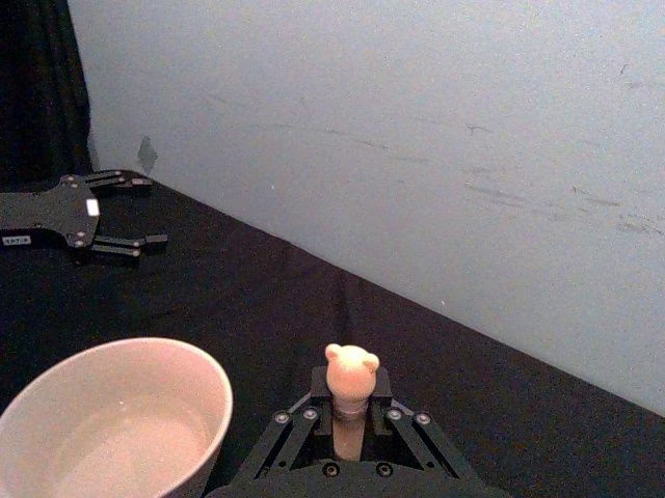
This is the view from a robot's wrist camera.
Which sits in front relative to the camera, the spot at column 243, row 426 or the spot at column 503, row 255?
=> The nearer one is the spot at column 243, row 426.
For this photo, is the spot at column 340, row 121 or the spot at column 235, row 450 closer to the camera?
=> Looks like the spot at column 235, row 450.
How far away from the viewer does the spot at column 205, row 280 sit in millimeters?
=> 512 millimeters or so.
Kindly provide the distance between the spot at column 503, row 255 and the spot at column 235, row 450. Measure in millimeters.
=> About 321 millimeters apart.
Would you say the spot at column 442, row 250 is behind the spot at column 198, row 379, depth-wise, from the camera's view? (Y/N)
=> Y
